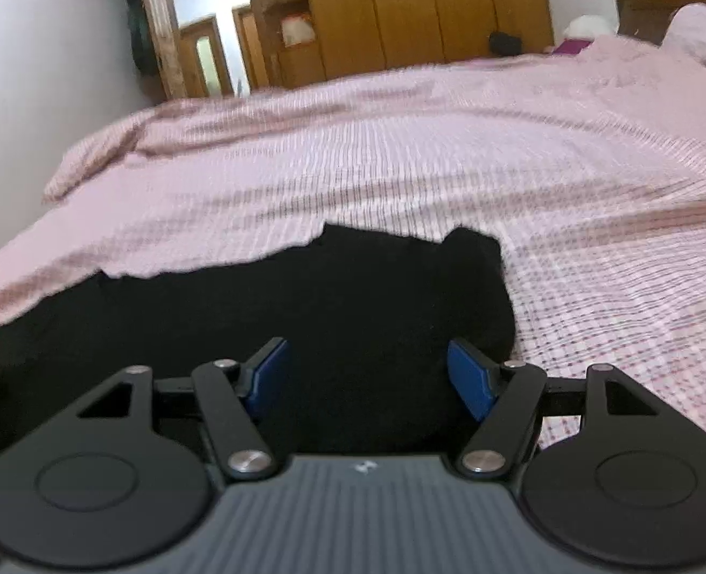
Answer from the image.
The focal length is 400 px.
- nearer item, the black garment at (319, 305) vs the pink bedspread at (523, 175): the black garment
- distance from the black garment at (319, 305) to the pink bedspread at (523, 175): 235 millimeters
- the surface at (417, 231) camera range: 326 millimeters
- dist the surface at (543, 127) to the surface at (417, 231): 331 millimeters
- the surface at (664, 86) depth: 583 millimeters
